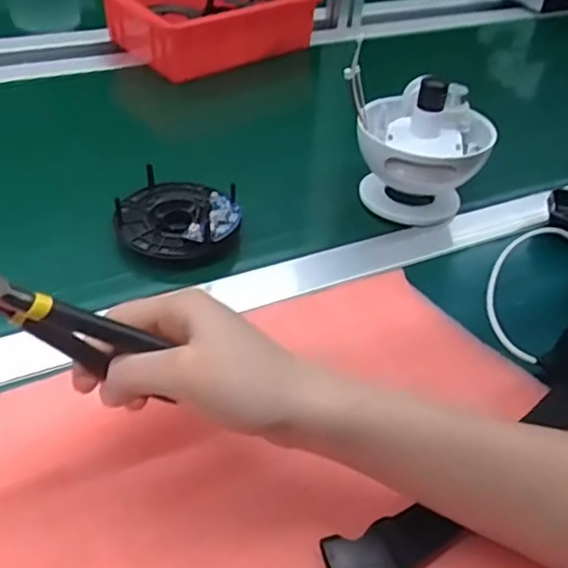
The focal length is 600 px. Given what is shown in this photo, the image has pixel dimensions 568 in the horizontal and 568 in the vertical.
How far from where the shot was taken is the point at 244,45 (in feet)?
2.476

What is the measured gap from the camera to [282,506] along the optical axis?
0.326 m

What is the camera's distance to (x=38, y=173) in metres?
0.716

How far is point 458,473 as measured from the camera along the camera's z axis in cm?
29.8

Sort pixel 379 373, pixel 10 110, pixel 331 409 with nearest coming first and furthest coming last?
pixel 331 409 < pixel 379 373 < pixel 10 110

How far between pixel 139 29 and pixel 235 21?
133mm

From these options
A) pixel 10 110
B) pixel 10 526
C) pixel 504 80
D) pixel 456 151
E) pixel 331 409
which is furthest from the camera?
pixel 504 80

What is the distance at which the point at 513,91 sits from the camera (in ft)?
3.891

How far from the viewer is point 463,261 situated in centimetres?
59.2

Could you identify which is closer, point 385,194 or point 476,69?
point 385,194

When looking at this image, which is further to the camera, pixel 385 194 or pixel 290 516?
pixel 385 194

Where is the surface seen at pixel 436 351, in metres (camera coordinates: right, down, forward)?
(0.109, 0.048, 0.431)

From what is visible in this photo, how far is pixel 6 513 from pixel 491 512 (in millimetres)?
245

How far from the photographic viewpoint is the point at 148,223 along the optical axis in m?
0.500

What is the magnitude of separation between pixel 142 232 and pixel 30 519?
0.247 metres

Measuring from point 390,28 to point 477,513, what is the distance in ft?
3.738

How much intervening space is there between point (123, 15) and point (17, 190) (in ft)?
0.834

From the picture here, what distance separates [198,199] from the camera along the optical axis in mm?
520

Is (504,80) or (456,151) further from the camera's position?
(504,80)

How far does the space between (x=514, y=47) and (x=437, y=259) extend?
65.8 centimetres

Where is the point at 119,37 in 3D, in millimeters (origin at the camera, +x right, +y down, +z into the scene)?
(-213, -318, 778)

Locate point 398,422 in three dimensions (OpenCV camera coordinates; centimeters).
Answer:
(5.4, 6.6, 28.6)

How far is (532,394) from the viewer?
40.1cm
